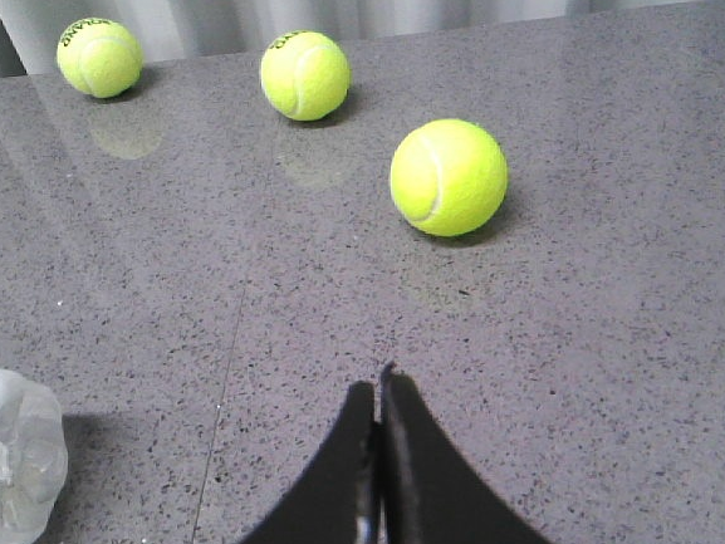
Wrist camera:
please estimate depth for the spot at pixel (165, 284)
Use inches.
14.4 in
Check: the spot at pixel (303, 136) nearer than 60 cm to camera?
yep
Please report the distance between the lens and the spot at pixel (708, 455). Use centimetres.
24.7 cm
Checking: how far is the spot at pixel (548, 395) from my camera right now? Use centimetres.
27.7 cm
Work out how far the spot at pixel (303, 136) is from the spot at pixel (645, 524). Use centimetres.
35.7 cm
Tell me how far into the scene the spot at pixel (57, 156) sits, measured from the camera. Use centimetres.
50.4 cm
